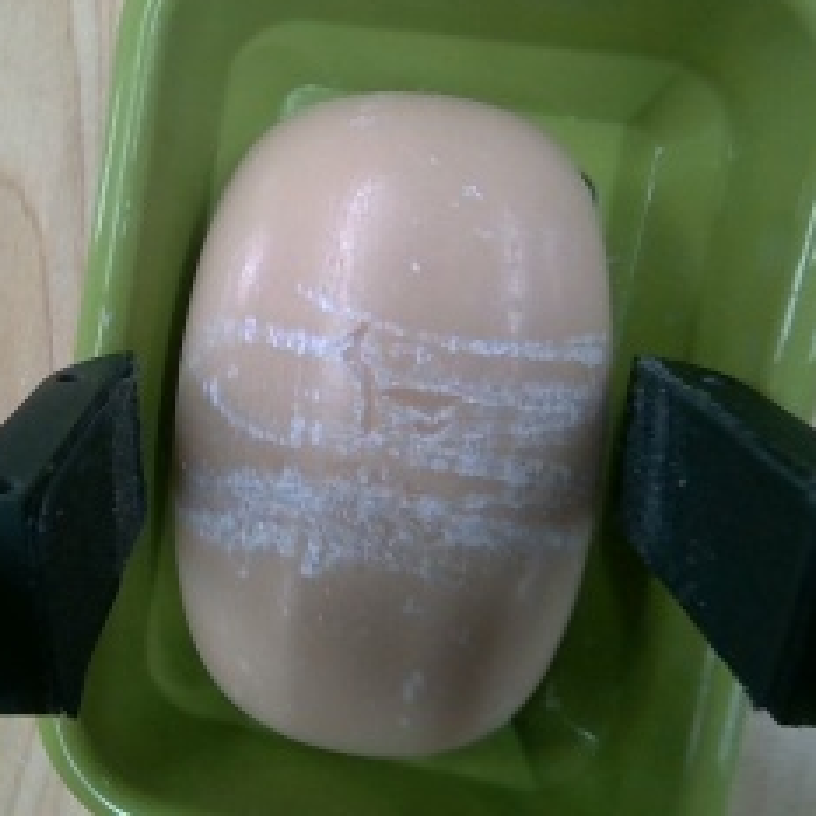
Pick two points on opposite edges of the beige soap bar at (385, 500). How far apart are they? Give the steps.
Physical size ≈ 7.5 cm
Edges: (372, 755), (407, 97)
Size in the image = sqrt((407 - 372)^2 + (755 - 97)^2) = 659 px
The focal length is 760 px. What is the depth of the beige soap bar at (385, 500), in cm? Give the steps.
Distance = focal length * physical size / size in the image = 760 * 7.5 / 659 = 8.6 cm
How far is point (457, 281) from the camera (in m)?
0.079
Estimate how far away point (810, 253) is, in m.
0.085
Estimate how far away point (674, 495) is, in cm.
7.8
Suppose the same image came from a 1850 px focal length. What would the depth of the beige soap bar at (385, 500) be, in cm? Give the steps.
Distance = focal length * physical size / size in the image = 1850 * 7.5 / 659 = 21.1 cm
